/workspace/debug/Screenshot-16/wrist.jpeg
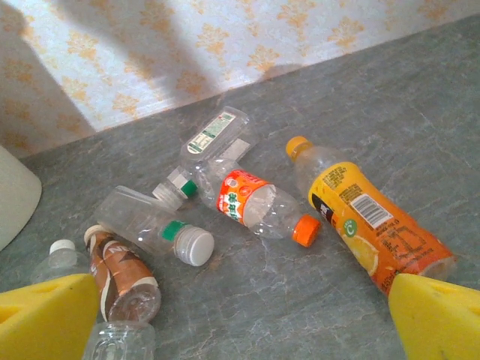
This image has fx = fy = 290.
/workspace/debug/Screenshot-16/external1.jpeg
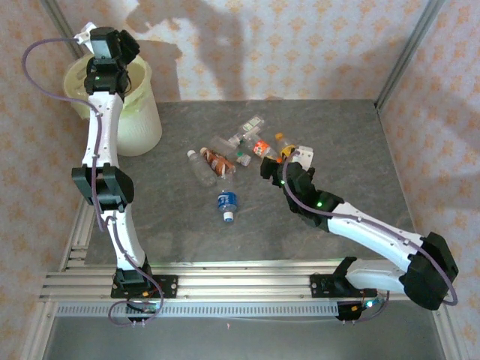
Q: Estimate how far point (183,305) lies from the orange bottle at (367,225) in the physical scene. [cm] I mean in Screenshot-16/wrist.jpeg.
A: ~20.9 cm
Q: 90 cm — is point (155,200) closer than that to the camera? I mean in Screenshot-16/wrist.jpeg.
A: yes
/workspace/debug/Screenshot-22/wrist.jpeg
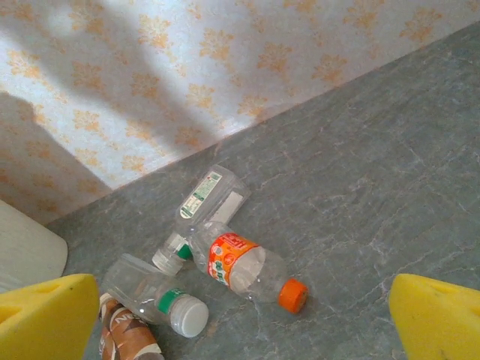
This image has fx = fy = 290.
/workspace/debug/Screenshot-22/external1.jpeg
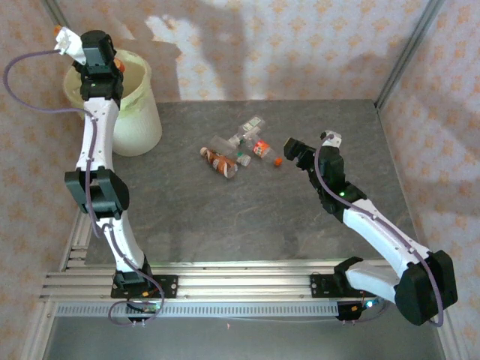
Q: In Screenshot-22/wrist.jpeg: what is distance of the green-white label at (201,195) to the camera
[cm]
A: ~40.5 cm
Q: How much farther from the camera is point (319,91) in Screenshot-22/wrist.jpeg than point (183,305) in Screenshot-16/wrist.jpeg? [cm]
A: 19.4 cm
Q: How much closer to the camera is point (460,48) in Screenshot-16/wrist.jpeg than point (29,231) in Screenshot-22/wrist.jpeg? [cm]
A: 10.9 cm
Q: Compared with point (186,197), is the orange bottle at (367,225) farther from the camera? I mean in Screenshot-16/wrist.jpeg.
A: no
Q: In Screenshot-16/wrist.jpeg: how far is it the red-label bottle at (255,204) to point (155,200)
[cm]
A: ~13.4 cm
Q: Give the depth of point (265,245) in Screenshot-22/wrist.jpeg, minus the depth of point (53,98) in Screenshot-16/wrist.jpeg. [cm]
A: -19.2 cm
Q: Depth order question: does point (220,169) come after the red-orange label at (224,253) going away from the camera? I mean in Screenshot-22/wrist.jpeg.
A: yes
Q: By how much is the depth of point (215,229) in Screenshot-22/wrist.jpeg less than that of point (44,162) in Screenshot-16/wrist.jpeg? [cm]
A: 25.3 cm
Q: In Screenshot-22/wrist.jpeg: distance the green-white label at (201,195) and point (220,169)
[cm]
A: ~4.6 cm
